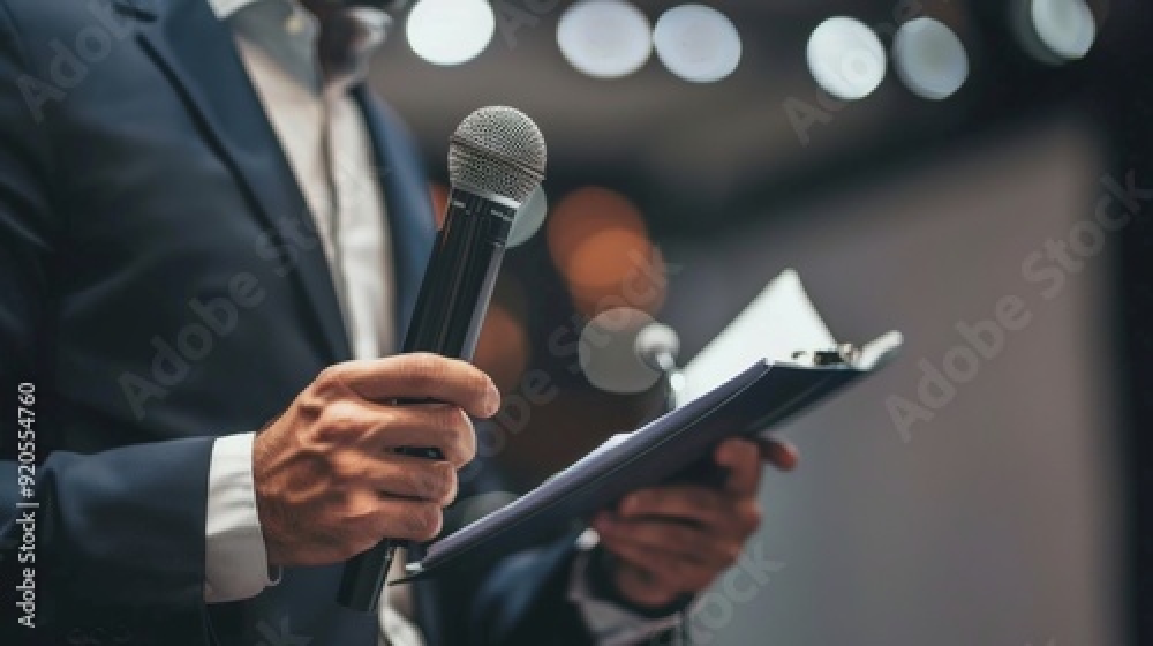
Input: distance from camera to the microphone at [462, 278]? [millimetres]
Output: 835mm
Input: If you stretched a string from the microphone at [462, 278] straight to the black folder at [658, 453], how long would it be? [millimetres]
Output: 154mm
Input: Report the longest visible dimension of the black folder at [658, 453]. [millimetres]
Output: 288mm
